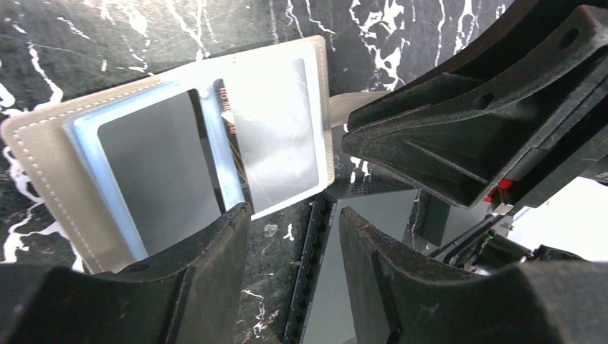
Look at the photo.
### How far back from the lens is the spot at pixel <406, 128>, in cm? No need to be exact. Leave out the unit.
16

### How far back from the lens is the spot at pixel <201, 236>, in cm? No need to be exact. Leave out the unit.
10

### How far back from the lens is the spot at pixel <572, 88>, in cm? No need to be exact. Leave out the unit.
11

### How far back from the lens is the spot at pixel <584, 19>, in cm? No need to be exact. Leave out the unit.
10

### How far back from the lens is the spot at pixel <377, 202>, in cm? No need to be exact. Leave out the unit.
24

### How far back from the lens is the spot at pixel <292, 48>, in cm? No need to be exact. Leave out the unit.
17

